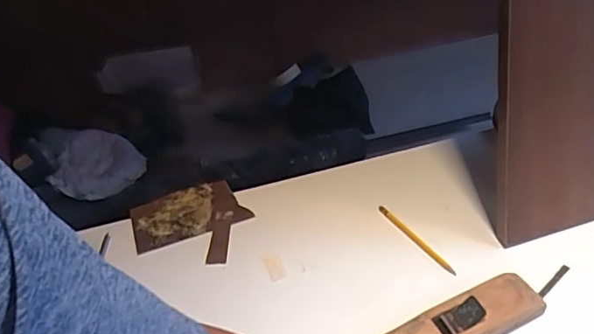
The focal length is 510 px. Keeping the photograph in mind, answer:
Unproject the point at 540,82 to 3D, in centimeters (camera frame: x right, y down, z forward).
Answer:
(37.5, -13.0, 77.6)

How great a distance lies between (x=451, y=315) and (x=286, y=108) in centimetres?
66.3

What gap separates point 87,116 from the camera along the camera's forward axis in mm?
1047

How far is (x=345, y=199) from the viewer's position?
2.693 ft

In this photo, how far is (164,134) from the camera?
1128mm

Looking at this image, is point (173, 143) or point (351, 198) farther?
point (173, 143)

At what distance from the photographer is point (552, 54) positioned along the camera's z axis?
0.77m

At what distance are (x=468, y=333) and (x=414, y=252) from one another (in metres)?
0.15

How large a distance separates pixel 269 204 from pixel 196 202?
117mm

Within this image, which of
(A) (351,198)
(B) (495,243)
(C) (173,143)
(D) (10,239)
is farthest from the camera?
(C) (173,143)

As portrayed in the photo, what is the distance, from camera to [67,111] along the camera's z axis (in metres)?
1.04

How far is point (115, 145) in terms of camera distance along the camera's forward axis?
3.393 feet

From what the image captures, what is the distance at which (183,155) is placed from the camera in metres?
1.06

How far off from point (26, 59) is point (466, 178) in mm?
828

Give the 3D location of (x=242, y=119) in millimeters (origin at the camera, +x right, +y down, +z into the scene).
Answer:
(-120, -106, 1157)

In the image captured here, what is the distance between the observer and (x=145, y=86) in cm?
115.0

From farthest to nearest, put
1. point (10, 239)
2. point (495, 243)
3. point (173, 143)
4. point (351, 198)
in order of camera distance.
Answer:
point (173, 143) > point (351, 198) > point (495, 243) > point (10, 239)

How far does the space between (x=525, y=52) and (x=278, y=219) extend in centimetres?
46.4

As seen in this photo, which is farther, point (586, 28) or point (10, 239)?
point (586, 28)

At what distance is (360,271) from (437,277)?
4.16 inches

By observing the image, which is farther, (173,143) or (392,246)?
(173,143)

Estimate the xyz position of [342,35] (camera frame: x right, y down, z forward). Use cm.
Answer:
(10.8, -30.8, 120.8)

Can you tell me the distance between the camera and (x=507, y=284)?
2.057ft
